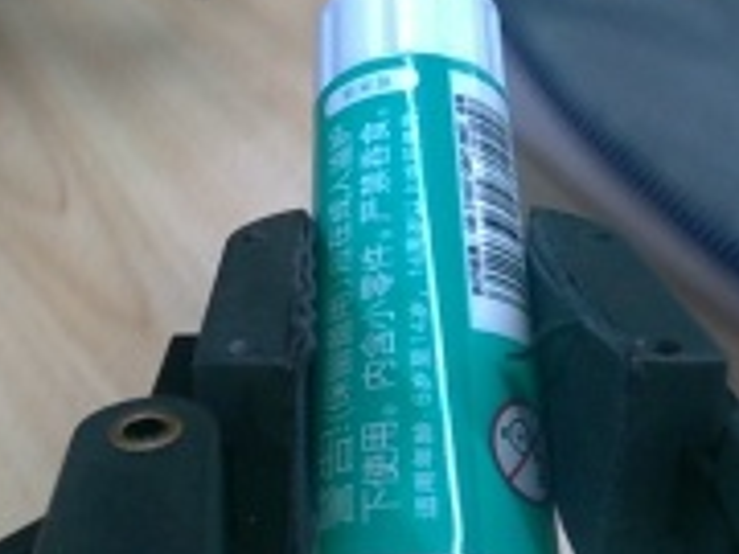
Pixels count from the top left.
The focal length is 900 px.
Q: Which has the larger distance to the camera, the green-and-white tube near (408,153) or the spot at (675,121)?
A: The spot at (675,121).
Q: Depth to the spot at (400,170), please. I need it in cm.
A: 9.7 centimetres.
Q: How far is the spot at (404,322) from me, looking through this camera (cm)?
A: 8.8 centimetres.
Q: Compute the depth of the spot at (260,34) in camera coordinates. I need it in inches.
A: 9.3 inches.
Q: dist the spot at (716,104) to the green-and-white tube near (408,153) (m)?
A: 0.132 metres.
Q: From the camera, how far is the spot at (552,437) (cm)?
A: 8.7 centimetres.
